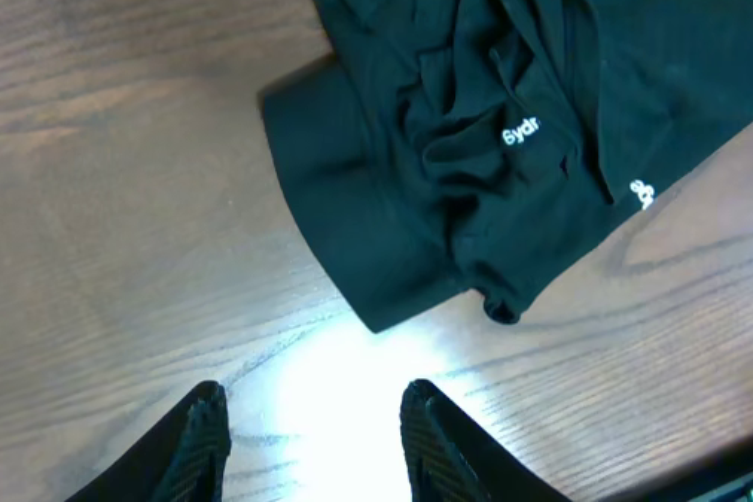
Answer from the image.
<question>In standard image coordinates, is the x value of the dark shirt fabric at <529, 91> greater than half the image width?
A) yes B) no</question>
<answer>A</answer>
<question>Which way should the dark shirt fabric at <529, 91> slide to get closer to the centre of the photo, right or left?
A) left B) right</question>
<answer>A</answer>
